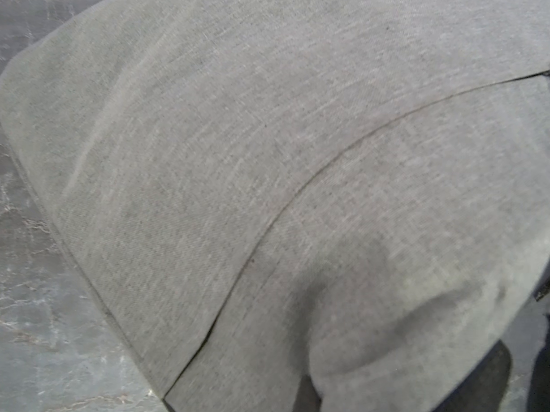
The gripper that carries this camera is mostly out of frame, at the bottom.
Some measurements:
- Work out where to send the fingers, relative to themselves, to reach the grey fabric at (305, 193). Give it in inches. Roughly is fine.
- Go 0 inches left, 2 inches up and 1 inch forward.
